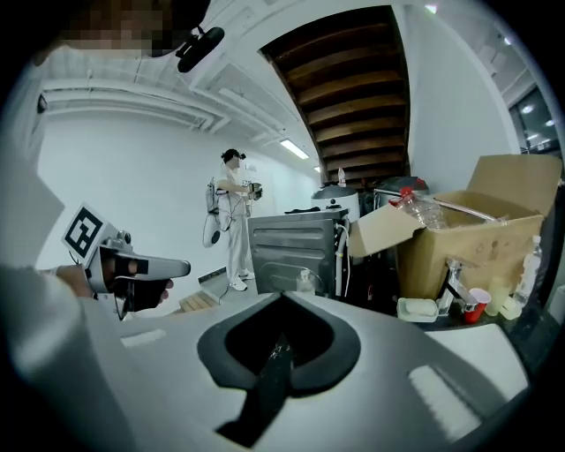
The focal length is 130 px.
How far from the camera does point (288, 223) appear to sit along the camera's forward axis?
651 mm

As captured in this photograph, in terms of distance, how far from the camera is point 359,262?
3.201 feet

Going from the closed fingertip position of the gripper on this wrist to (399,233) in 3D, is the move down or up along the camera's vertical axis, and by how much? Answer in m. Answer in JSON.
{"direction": "up", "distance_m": 0.028}

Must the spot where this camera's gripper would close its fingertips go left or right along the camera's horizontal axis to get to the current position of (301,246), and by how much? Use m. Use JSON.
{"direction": "right", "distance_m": 0.096}

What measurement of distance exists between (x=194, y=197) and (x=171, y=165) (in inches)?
20.91

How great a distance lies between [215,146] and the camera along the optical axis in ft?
6.15

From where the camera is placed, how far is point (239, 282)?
1.51m

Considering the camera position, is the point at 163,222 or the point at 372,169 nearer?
the point at 163,222

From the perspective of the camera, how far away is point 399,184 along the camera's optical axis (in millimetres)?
1013

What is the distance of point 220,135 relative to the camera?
192.5 cm

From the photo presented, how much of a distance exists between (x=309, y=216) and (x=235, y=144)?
7.899 ft

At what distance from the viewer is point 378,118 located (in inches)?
46.84

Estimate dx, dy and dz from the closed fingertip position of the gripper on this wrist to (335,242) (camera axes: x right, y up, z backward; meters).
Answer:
(0.230, -0.021, -0.439)

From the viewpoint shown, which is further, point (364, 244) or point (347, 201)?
point (347, 201)

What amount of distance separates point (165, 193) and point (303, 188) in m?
4.03

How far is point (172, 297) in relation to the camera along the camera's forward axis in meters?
1.29

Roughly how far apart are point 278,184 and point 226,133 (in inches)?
67.95

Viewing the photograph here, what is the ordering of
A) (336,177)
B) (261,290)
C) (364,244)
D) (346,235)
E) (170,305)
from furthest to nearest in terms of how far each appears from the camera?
1. (336,177)
2. (170,305)
3. (261,290)
4. (346,235)
5. (364,244)

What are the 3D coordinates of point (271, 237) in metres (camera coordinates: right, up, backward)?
(-0.062, -0.070, -0.724)

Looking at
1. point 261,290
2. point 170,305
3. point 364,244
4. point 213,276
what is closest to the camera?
point 364,244

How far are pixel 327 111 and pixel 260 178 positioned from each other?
1.86 meters

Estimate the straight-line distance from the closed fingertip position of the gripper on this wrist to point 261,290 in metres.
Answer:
0.84

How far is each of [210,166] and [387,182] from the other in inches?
92.75

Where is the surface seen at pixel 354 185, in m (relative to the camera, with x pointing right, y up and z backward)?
(1.331, 0.731, -2.253)

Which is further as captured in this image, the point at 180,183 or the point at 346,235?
the point at 180,183

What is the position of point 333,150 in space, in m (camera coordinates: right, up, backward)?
(0.769, 1.139, -1.809)

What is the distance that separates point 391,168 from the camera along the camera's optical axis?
176.5cm
